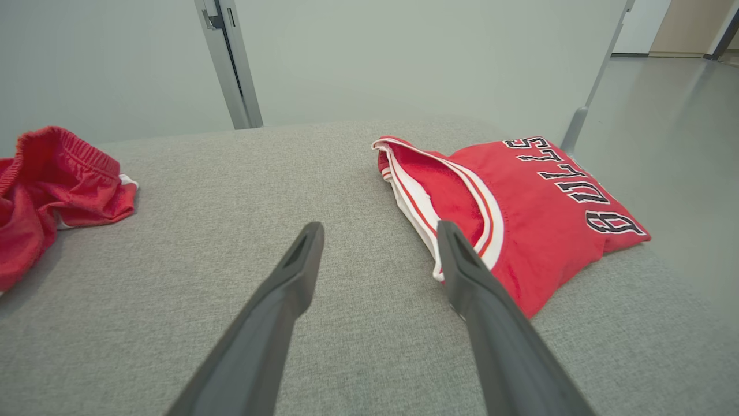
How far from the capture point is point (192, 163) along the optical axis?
325mm

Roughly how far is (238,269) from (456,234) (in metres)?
0.171

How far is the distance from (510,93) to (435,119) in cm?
50.5

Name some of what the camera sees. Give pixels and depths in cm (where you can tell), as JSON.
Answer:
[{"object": "jersey", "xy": [520, 214], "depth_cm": 22.4}, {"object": "garment", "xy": [46, 178]}]

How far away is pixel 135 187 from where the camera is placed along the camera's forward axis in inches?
10.68

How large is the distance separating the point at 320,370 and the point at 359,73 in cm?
69.8

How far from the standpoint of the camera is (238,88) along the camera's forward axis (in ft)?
2.244

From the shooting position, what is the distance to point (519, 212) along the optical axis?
0.224 meters

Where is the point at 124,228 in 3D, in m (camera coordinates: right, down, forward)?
(-0.208, 0.019, 0.237)

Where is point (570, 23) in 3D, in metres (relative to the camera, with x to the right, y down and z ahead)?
(0.525, -0.476, 0.717)

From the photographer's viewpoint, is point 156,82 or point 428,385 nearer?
point 428,385

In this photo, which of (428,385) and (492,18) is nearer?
(428,385)

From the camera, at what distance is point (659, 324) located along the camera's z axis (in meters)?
0.184

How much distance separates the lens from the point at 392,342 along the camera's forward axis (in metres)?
0.171

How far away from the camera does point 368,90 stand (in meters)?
0.741

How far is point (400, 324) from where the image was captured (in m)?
0.179

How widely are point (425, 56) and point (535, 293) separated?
0.685 meters

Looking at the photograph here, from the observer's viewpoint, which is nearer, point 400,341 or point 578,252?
point 400,341
